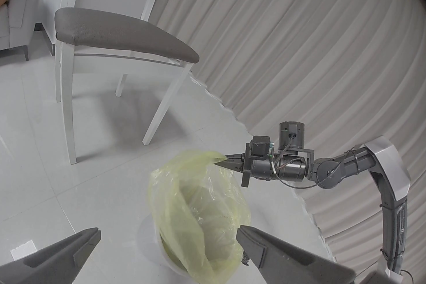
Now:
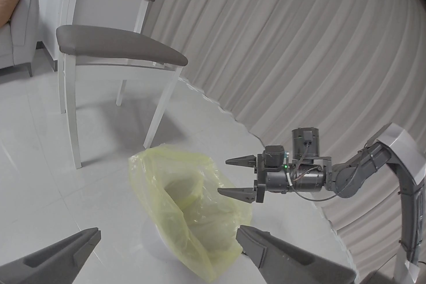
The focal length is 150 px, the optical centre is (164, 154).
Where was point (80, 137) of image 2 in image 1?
[76, 129]
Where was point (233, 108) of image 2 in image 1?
[235, 106]
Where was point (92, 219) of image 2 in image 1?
[87, 218]
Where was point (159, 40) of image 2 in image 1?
[165, 29]
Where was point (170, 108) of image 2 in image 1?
[173, 104]
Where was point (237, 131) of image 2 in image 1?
[237, 131]
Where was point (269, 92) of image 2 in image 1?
[273, 94]
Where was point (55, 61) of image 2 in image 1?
[53, 45]
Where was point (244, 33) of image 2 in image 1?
[254, 31]
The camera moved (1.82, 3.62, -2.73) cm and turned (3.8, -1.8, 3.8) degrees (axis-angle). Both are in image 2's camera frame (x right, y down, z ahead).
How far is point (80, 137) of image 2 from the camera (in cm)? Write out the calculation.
In image 1: (76, 129)
Lens distortion: too large to triangulate
Depth by eye ≈ 64.3 cm
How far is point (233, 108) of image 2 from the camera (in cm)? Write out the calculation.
In image 1: (235, 106)
Lens distortion: too large to triangulate
Depth by eye ≈ 139.2 cm
